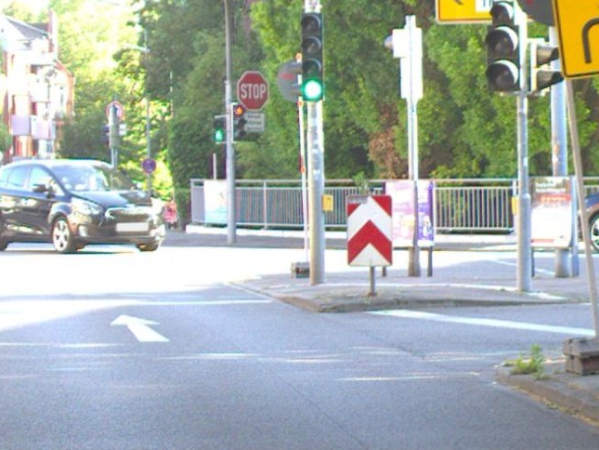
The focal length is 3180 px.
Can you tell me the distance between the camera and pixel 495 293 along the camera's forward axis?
30.5 m

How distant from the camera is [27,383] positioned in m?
19.3

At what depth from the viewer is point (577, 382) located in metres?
19.3

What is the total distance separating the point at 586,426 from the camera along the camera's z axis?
16.4 metres

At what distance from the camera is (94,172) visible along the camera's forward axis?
178 feet

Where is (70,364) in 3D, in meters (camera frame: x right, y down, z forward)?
(-1.52, 0.92, 21.07)

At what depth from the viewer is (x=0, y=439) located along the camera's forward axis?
15939 millimetres

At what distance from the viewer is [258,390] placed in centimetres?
1919

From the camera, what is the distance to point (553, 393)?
1880 cm

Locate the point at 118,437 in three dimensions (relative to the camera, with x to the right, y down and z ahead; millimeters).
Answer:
(-910, 1058, 15984)

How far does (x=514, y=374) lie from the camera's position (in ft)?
65.7
